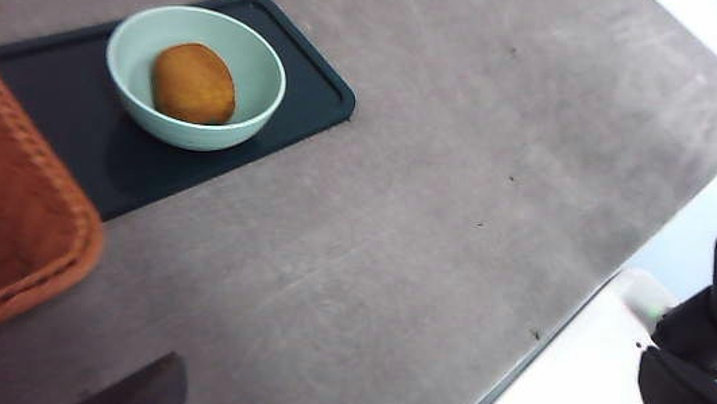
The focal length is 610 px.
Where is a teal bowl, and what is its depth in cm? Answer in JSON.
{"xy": [204, 137], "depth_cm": 44.0}
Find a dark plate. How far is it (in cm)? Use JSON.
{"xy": [300, 97], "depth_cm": 53.5}
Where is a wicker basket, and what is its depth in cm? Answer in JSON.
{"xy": [14, 206], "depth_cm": 36.3}
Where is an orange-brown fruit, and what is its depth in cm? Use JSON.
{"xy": [192, 81], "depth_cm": 44.6}
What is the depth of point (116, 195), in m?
0.42
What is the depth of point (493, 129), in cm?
61.4
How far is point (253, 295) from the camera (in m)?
0.42
